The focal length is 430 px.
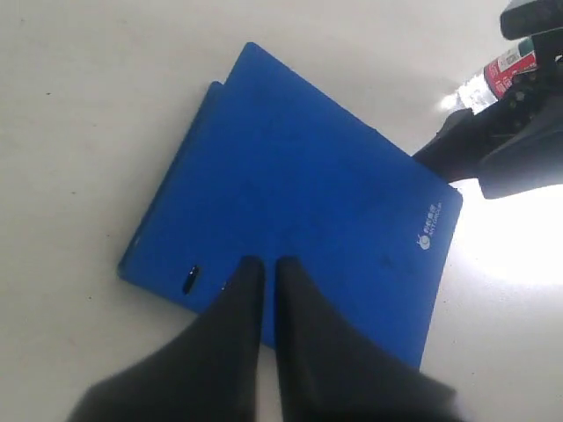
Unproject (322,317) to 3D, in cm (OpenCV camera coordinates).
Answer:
(0.8, 2.4, 8.4)

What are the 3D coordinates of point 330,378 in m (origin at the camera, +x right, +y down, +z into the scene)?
(0.007, 0.026, 0.060)

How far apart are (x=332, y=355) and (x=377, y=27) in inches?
18.02

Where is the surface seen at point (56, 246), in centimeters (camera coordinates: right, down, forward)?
(-10.5, 2.6, 20.6)

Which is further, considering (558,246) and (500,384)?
(558,246)

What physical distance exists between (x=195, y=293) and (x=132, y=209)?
0.062 meters

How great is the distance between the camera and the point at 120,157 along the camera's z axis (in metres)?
0.243

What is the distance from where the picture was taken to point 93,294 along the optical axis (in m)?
0.207

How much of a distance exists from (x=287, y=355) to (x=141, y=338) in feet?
0.480

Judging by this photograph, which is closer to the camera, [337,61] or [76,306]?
[76,306]

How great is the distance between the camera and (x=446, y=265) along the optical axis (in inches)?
14.27

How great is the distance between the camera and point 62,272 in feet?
0.667

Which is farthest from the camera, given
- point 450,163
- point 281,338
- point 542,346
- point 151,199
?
point 542,346

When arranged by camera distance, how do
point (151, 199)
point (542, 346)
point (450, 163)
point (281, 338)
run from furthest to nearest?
point (542, 346) → point (450, 163) → point (151, 199) → point (281, 338)

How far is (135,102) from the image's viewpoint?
0.264 meters

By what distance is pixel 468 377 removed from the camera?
32.4 centimetres

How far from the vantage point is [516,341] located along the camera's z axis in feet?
1.237

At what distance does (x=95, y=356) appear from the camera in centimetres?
19.6

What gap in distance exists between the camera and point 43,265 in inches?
7.88

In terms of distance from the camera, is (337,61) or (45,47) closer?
(45,47)

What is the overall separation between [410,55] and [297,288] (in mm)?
445

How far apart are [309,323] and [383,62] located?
0.407 m

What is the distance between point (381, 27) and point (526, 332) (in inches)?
13.10
